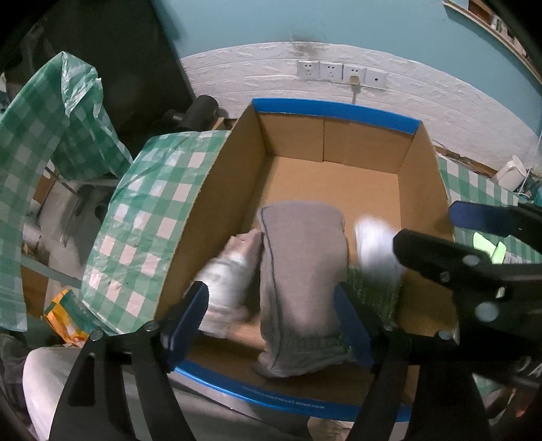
- open cardboard box (x, y): 420,176
- depth at the spot at 418,195: 7.8 in
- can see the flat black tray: False
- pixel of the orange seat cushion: Not found
